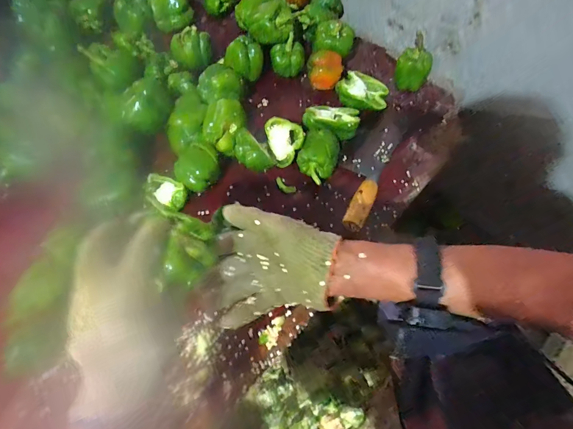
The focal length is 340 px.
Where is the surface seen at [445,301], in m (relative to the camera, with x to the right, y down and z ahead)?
(0.145, 0.079, 0.309)

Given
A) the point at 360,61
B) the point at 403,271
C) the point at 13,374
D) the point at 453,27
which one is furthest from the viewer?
the point at 360,61

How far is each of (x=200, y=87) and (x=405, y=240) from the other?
41.4 centimetres

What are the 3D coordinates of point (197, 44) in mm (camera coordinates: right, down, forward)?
(-161, -306, 610)

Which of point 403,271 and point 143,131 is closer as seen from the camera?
point 403,271

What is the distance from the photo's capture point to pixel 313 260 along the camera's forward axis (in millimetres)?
315

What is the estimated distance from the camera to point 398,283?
31.3cm

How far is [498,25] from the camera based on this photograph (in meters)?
0.549

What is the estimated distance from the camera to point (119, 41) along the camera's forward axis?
0.603 metres

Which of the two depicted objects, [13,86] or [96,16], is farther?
[96,16]

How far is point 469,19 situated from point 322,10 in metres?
0.256

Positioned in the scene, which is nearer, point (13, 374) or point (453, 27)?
point (13, 374)

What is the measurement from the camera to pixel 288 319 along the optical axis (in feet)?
1.540

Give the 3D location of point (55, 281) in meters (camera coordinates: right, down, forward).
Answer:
(-0.333, 0.097, 0.489)

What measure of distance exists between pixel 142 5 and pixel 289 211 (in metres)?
0.517

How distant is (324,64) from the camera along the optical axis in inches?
23.25

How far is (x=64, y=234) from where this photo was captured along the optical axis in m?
0.504

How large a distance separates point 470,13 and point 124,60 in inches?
22.49

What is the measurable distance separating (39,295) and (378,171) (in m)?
0.536

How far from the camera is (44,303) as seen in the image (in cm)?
48.0

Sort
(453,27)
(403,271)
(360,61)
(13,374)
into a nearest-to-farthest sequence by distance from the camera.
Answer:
(403,271) → (13,374) → (453,27) → (360,61)

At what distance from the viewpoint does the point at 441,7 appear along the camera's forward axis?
1.815ft

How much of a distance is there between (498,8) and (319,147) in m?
0.356
